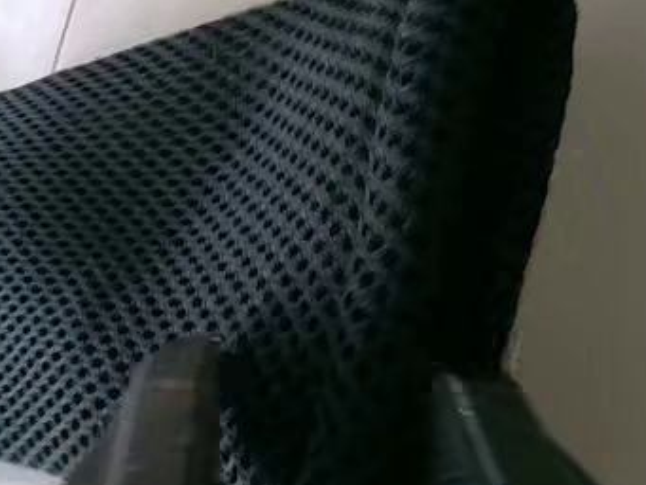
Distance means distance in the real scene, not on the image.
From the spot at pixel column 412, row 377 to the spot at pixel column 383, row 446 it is 0.4in.
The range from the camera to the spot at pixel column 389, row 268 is 3.9in.
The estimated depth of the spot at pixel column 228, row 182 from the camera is 5.5in.
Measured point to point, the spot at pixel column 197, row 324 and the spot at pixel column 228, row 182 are 1.2in apart.
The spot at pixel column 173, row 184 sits 6.0in from the camera.
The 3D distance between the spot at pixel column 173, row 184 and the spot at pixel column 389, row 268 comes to 2.7in.
